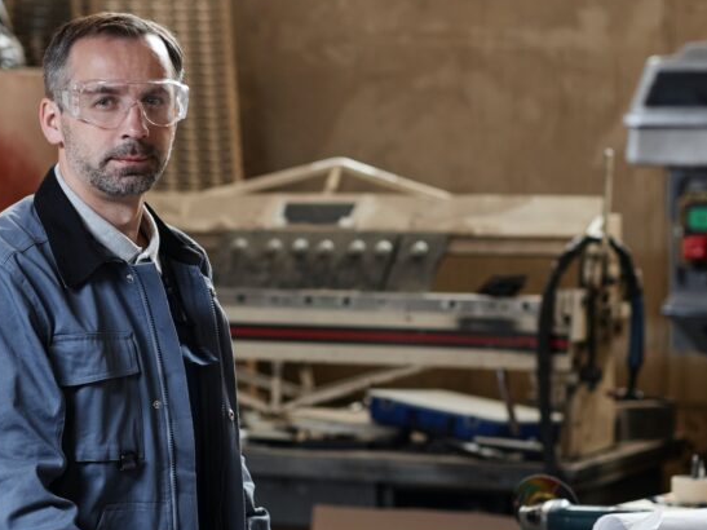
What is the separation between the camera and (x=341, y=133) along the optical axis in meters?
5.73

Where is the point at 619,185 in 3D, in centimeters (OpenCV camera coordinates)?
(82, -25, 546)

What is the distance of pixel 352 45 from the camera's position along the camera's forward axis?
225 inches

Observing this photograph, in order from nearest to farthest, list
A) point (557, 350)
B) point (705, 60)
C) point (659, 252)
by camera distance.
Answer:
point (705, 60) < point (557, 350) < point (659, 252)

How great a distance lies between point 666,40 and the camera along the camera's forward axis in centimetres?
544

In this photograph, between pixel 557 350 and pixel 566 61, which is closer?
pixel 557 350

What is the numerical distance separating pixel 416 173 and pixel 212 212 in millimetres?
984

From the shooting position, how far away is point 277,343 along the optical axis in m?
4.53

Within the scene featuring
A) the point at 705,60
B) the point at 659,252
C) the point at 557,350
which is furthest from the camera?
the point at 659,252

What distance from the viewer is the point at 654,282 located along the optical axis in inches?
213

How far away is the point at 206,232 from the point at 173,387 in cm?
277

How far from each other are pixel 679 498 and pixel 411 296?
165cm

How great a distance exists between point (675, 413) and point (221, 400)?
300cm

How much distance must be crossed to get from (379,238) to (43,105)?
2.47 meters

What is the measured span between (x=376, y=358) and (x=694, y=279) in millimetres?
3015

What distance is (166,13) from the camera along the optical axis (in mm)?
5359

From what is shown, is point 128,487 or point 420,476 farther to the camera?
point 420,476

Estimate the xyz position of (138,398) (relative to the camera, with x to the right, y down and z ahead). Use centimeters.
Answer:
(-26, 16, 208)

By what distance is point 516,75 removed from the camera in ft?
18.2

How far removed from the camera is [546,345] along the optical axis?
420 centimetres

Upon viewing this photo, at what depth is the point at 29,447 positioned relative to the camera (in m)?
1.96

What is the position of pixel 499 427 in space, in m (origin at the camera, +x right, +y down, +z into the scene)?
(0.37, 0.41, 4.42)

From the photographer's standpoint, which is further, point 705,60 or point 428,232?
point 428,232
